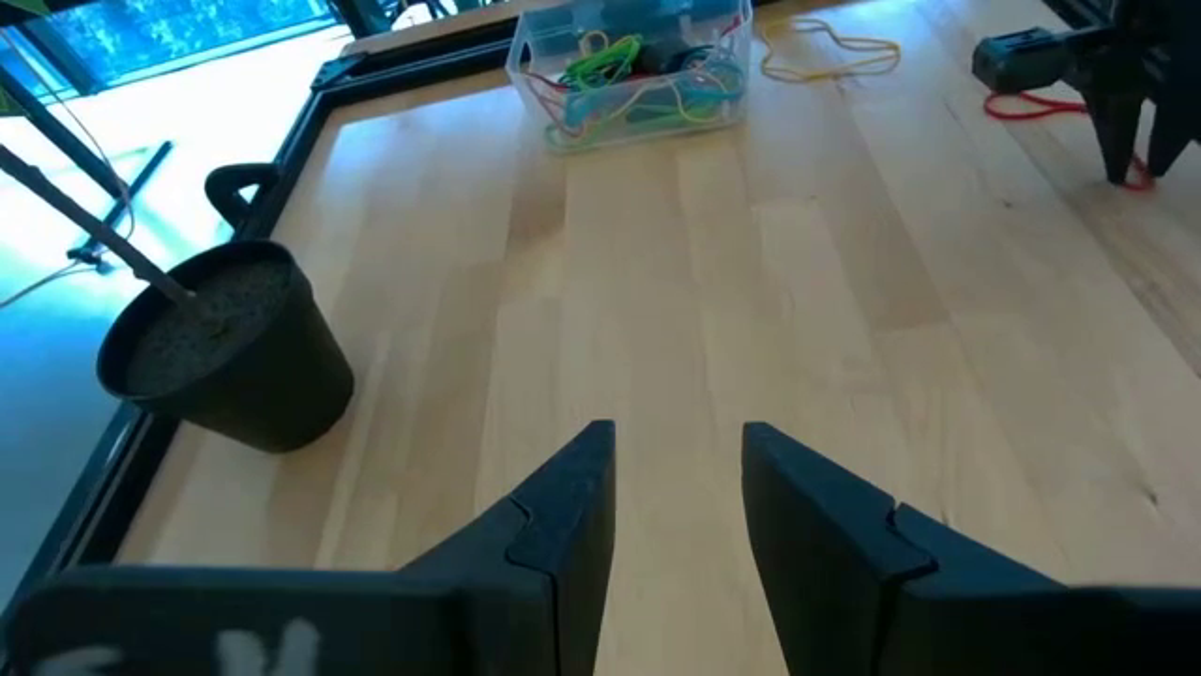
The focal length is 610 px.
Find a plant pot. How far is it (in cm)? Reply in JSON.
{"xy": [231, 365], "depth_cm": 32.0}
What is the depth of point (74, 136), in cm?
245.6
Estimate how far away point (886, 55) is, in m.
0.521
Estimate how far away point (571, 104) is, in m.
0.501
